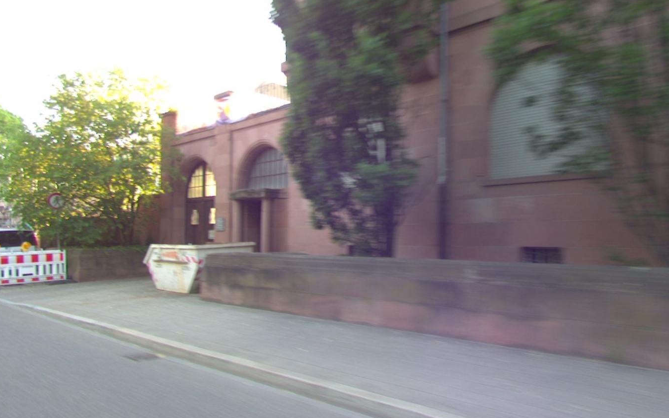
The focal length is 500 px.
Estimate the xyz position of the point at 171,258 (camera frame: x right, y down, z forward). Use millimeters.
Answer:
(-4305, 1277, 13250)

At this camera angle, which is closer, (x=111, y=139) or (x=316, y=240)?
(x=316, y=240)

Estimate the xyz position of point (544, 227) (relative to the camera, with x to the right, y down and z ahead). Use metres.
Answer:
(3.89, 0.33, 9.03)

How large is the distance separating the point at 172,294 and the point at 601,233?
34.1 ft

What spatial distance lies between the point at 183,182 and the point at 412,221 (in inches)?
426

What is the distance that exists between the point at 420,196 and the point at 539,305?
16.5ft

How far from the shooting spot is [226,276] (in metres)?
11.0

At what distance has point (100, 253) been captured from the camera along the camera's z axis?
17.3 meters

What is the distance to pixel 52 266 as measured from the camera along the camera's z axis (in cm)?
1647

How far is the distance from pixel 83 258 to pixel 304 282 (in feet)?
36.4

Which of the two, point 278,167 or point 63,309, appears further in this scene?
point 278,167

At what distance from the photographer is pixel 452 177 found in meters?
10.5

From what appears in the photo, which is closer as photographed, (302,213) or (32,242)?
(302,213)

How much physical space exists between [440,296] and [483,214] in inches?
130

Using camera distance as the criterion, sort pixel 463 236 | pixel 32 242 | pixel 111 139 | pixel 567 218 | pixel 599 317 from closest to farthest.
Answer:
pixel 599 317 < pixel 567 218 < pixel 463 236 < pixel 111 139 < pixel 32 242

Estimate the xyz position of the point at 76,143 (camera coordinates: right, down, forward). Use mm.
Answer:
(-9344, -2303, 18471)

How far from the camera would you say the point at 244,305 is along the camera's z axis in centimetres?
1034

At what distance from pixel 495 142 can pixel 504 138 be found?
199 mm

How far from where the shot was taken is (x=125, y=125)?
16284 millimetres

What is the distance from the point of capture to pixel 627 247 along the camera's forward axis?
8.06 meters

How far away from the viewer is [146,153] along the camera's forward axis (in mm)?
18530

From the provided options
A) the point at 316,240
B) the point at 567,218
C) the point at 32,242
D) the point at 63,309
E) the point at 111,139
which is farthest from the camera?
the point at 32,242

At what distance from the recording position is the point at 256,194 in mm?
14666
